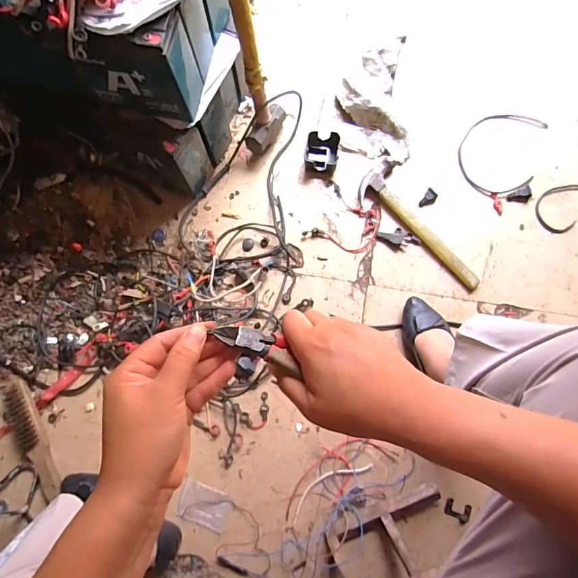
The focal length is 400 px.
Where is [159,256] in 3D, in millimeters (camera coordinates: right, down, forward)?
(-271, -69, 837)

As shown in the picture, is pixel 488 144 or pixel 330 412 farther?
pixel 488 144

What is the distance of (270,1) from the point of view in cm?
97.8

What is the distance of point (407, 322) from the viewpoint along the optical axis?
77.2 cm

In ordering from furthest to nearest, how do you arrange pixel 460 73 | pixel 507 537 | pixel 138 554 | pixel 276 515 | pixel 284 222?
1. pixel 460 73
2. pixel 284 222
3. pixel 276 515
4. pixel 507 537
5. pixel 138 554

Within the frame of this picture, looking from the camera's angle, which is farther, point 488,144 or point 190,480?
point 488,144

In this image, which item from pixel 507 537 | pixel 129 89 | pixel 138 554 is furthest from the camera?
pixel 129 89

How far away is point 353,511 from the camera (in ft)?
2.35

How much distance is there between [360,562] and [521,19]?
1.27 m

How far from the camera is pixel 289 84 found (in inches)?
37.09

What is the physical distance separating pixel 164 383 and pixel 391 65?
35.51 inches

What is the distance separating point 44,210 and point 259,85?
0.53 metres

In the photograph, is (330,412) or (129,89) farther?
(129,89)

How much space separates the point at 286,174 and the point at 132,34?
1.309 feet

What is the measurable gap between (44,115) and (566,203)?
3.673ft

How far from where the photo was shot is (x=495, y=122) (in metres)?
0.90

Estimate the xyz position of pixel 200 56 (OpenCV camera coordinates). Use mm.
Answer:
(-155, -405, 695)

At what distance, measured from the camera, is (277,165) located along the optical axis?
87.9cm

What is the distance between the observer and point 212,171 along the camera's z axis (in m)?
0.87

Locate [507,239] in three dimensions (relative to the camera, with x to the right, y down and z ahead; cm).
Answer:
(45.4, -10.2, 83.1)

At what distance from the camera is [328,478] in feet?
2.40

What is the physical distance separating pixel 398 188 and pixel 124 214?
593 millimetres

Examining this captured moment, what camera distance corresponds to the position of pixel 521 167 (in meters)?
0.88
